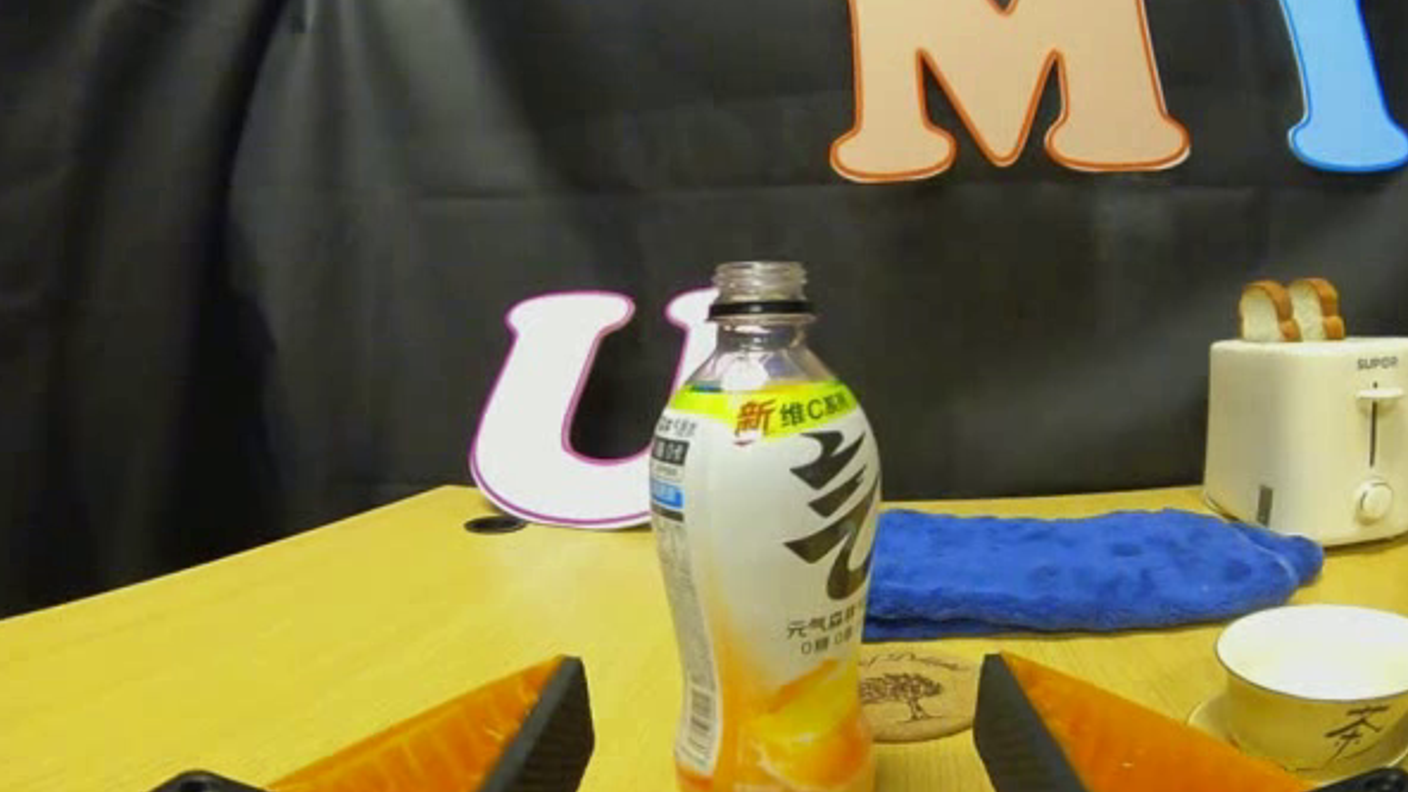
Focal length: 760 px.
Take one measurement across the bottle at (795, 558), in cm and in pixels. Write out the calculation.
Real size ≈ 4.9 cm
Endpoints: (660, 558), (869, 558)
Size in pixels = 869 - 660 = 209 px
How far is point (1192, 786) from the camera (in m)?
0.082
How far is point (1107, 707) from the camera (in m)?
0.113
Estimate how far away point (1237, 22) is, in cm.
63.2
